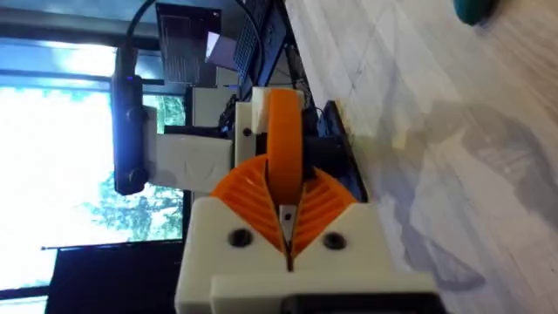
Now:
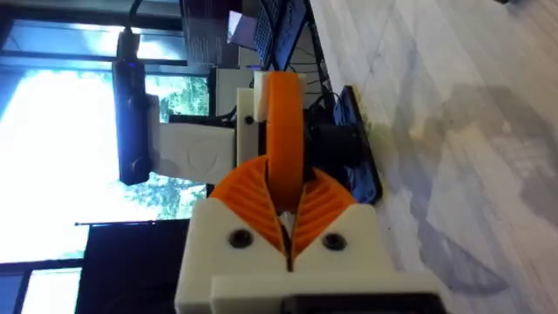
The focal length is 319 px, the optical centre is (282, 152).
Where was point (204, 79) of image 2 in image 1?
[178, 99]
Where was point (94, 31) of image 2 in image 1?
[64, 49]
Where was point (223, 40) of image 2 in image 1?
[201, 60]
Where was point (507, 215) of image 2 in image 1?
[486, 213]
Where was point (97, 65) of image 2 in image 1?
[66, 83]
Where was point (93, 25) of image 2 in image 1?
[64, 43]
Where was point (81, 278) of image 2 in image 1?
[47, 307]
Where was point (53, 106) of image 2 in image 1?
[18, 125]
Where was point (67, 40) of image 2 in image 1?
[34, 57]
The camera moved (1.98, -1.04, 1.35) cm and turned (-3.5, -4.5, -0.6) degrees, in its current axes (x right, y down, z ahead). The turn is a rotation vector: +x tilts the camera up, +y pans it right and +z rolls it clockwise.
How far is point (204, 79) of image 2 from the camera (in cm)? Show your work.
Same point in image 1: (178, 99)
Lens distortion: small
Without the rotation = (178, 99) rotated by (3.5, 4.5, 0.6) degrees = (205, 79)
Shift in x = 205 - 204 = 1 px, too small to triangulate
Estimated depth ≈ 321.9 cm
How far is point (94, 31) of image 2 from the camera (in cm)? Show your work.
Same point in image 1: (64, 49)
Lens distortion: small
Without the rotation = (64, 49) rotated by (3.5, 4.5, 0.6) degrees = (96, 31)
Shift in x = 96 - 94 = 2 px, too small to triangulate
Estimated depth ≈ 279.4 cm
